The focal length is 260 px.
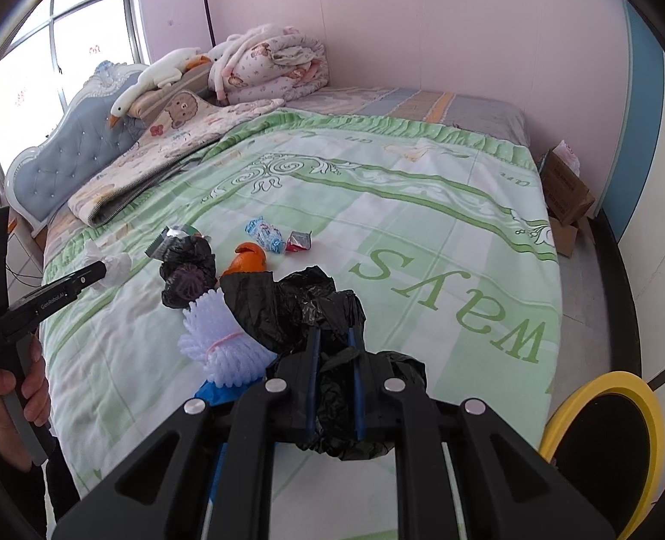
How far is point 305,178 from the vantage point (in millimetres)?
457

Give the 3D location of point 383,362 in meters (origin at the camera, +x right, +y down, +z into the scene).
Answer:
(0.019, 0.035, 0.095)

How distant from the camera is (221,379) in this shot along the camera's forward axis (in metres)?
0.165

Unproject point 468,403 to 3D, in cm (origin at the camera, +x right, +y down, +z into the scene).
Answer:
(4.1, 4.1, 6.6)

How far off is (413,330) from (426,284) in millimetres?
57

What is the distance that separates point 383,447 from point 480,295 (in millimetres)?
202

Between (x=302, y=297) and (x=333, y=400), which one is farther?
(x=302, y=297)

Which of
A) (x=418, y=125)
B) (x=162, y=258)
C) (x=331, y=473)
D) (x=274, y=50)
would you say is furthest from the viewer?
(x=274, y=50)

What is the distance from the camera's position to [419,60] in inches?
41.24

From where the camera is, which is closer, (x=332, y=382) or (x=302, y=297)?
(x=332, y=382)

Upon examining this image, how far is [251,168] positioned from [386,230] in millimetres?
370

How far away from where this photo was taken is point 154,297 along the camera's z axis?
29.1cm

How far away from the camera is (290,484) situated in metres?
0.138

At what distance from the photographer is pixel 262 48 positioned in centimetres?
92.7

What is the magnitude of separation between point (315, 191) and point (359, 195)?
0.076 meters

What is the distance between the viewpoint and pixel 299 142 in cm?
61.1

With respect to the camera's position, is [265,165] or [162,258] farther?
[265,165]

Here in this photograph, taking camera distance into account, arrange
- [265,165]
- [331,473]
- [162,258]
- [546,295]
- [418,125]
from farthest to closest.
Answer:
[418,125]
[265,165]
[162,258]
[546,295]
[331,473]

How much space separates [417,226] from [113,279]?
36.5cm

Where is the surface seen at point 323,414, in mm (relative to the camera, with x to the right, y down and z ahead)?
(-4, 57, 92)

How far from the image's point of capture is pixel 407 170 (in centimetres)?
43.3

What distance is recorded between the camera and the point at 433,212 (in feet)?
1.098

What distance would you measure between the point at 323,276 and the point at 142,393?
0.227 m
